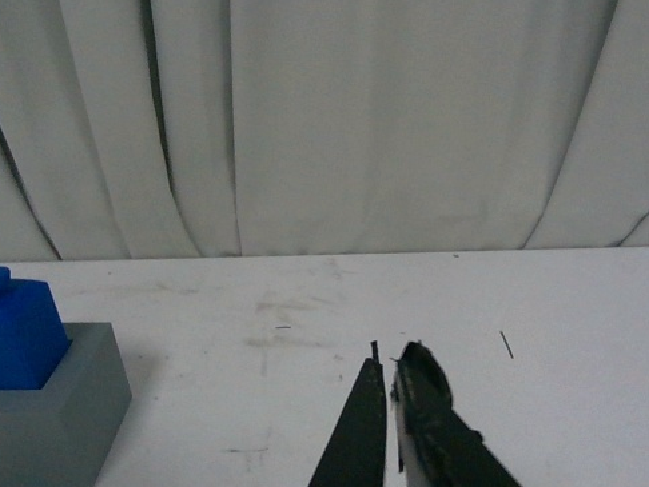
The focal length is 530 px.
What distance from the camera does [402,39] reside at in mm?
477

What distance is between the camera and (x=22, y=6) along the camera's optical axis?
0.447m

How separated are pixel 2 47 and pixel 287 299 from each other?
0.348 metres

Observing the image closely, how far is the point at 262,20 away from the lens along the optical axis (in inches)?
18.05

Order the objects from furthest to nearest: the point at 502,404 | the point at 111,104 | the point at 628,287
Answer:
1. the point at 628,287
2. the point at 111,104
3. the point at 502,404

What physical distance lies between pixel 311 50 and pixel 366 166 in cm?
13.2

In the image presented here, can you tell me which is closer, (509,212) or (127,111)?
(127,111)

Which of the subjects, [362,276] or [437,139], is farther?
[362,276]

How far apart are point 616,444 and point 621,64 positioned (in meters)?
0.333

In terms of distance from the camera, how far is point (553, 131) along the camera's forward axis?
21.07 inches

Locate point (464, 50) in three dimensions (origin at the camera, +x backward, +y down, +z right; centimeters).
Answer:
(-48.4, -17.6, 12.7)

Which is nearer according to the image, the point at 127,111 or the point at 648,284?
the point at 127,111

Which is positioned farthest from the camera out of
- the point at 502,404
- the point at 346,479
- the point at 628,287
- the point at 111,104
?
the point at 628,287

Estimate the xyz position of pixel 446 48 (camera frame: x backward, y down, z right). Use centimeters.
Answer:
(-48.3, -17.7, 11.1)

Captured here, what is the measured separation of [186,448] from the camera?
39.3 cm

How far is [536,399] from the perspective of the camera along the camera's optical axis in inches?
17.13

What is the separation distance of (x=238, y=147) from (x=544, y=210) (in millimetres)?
342

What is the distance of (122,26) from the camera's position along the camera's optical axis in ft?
1.485

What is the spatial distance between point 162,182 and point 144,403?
0.226 metres

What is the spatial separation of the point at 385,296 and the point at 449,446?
0.488 metres

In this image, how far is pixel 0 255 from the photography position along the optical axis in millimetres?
615

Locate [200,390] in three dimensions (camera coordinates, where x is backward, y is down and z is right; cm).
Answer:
(-44.6, 12.4, -10.4)

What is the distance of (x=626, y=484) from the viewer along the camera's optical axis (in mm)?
366
